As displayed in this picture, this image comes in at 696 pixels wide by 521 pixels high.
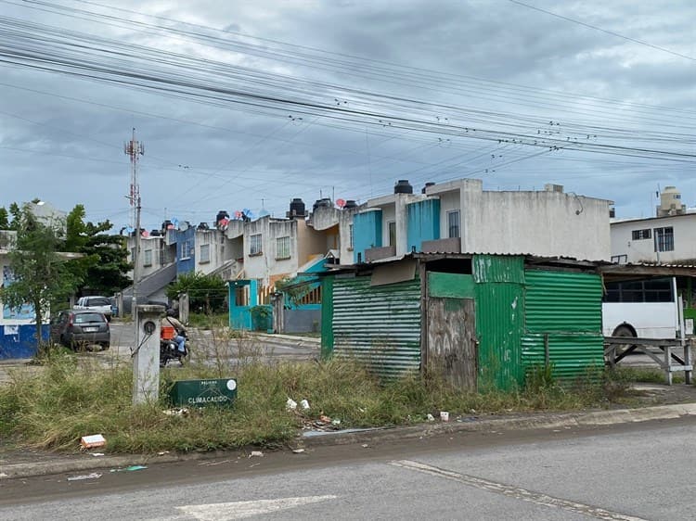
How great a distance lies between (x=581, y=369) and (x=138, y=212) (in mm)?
39083

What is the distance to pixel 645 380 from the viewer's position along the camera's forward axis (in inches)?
701

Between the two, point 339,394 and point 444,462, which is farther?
point 339,394

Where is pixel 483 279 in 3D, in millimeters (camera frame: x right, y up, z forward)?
(2368, -331, 13359)

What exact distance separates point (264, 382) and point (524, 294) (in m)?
5.05

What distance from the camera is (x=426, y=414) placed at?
38.4 feet

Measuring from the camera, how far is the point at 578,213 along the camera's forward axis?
40000 millimetres

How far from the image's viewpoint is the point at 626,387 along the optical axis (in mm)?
14578

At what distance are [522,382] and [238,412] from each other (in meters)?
5.56

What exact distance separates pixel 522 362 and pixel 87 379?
24.1 ft

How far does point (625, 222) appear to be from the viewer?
49.0 m

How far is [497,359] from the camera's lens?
13312 mm

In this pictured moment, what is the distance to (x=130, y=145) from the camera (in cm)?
4978

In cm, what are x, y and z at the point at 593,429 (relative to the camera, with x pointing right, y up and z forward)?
(375, -259, 1173)

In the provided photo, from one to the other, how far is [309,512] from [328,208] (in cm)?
4116

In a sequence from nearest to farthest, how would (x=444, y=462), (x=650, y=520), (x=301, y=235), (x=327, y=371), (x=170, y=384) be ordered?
(x=650, y=520)
(x=444, y=462)
(x=170, y=384)
(x=327, y=371)
(x=301, y=235)

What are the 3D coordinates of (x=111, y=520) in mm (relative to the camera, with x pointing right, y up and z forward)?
(-1954, -2153, 6344)

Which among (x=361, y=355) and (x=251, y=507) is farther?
(x=361, y=355)

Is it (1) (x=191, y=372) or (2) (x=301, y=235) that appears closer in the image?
(1) (x=191, y=372)

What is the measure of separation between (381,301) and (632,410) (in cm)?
463

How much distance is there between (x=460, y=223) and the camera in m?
36.9

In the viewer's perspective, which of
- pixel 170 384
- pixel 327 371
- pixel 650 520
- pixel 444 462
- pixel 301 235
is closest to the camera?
pixel 650 520

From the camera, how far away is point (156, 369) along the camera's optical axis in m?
10.2
